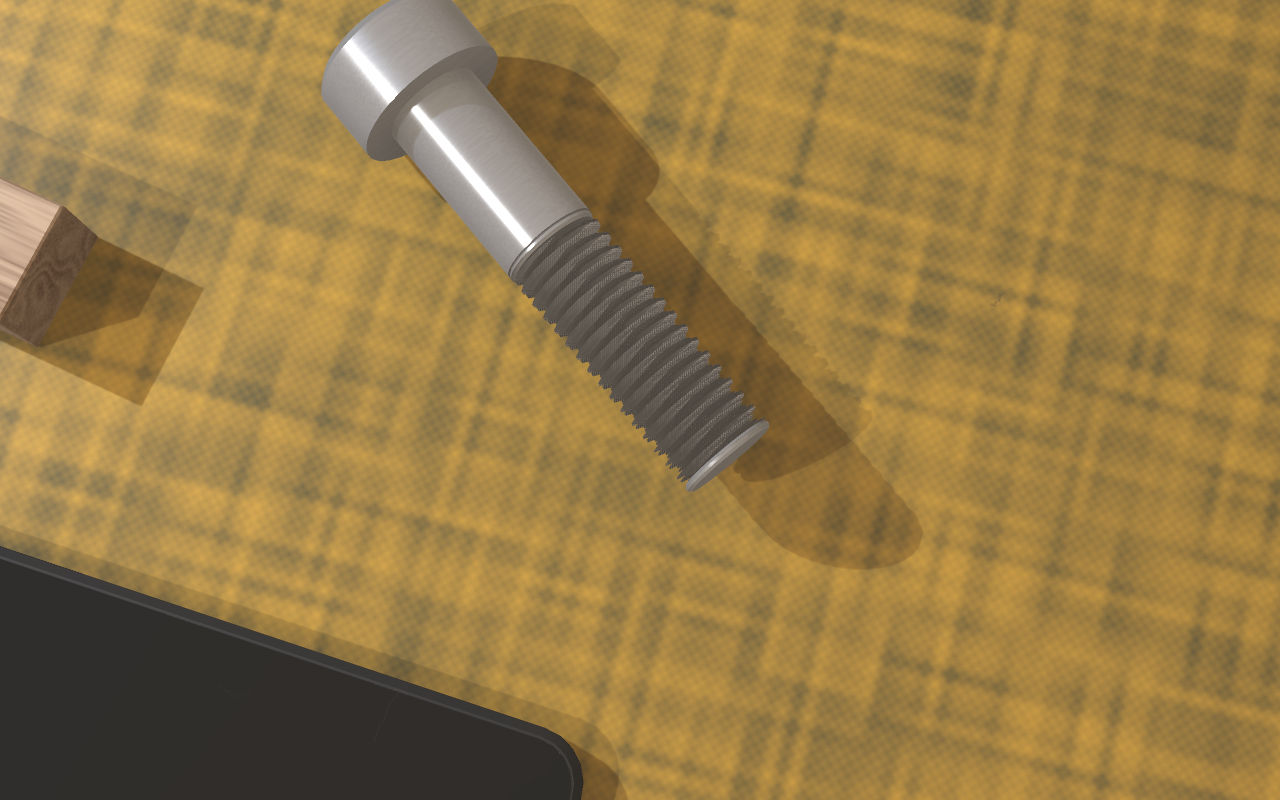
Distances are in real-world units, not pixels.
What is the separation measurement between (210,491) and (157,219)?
0.055 metres

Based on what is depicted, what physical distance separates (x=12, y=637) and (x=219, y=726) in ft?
0.136

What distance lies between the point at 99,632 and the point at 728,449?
119 millimetres

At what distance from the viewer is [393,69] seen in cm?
29.1

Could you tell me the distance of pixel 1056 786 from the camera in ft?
0.978

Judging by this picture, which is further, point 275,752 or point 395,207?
point 395,207

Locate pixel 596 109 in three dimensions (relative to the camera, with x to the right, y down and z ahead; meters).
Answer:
(-0.009, -0.058, 0.322)

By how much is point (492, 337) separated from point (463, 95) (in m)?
0.047

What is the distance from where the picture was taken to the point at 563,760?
290mm

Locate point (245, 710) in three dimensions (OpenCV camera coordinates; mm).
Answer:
(-71, 56, 292)

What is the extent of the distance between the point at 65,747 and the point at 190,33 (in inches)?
5.54

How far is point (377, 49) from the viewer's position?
11.50 inches

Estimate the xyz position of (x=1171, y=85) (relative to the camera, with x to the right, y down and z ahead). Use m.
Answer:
(0.106, -0.063, 0.324)

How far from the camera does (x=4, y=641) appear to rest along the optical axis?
294 millimetres

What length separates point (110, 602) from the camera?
29.5cm

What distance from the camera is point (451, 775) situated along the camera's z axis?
0.951 feet

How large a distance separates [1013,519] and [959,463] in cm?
1.5

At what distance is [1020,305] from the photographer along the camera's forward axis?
0.315m

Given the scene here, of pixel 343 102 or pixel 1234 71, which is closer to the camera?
pixel 343 102

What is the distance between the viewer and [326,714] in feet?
0.957
